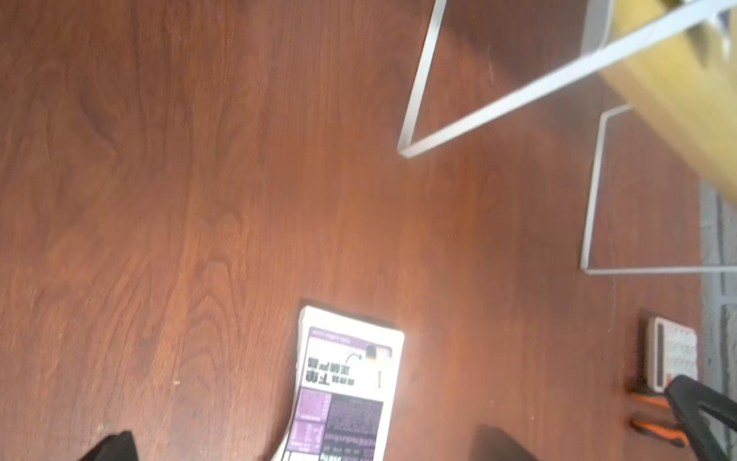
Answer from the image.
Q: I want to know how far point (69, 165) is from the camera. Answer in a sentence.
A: Relative to the camera, point (69, 165) sits at a depth of 18.9 centimetres.
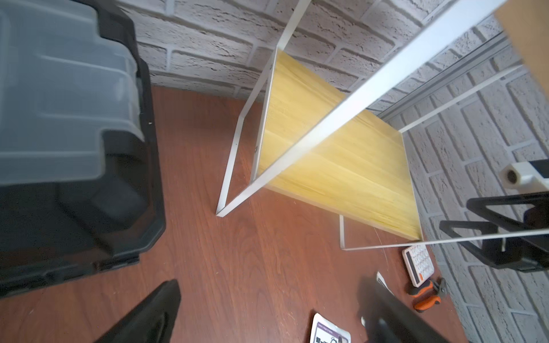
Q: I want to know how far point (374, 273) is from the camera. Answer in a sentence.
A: Relative to the camera, point (374, 273) sits at a depth of 44.9 centimetres.
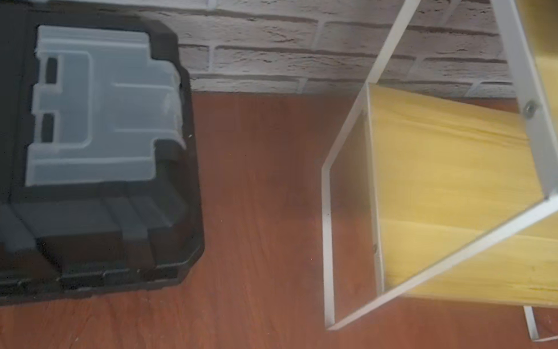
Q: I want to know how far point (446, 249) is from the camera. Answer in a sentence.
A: Relative to the camera, point (446, 249) sits at a depth of 31.6 centimetres.
